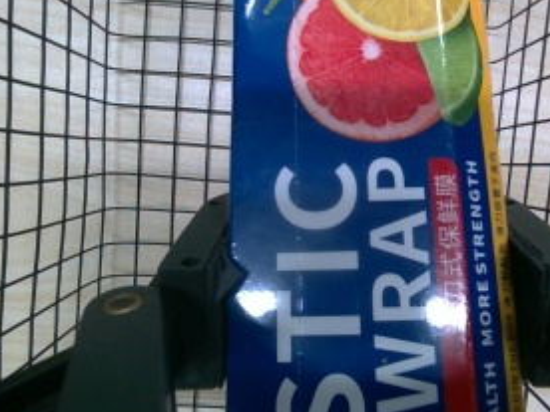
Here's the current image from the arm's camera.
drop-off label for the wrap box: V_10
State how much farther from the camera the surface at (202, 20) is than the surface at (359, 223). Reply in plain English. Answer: Approximately 9.8cm.
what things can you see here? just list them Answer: plastic wrap box, wire basket, black gripper fingers
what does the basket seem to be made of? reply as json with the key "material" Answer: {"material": "metal wire"}
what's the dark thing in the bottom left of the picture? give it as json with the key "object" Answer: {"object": "gripper finger"}
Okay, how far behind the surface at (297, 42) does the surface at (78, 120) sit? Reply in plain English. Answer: My estimate is 9.8cm.
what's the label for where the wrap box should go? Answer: V_10
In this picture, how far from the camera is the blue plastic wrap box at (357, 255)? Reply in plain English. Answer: It's roughly 6.4cm from the lens.
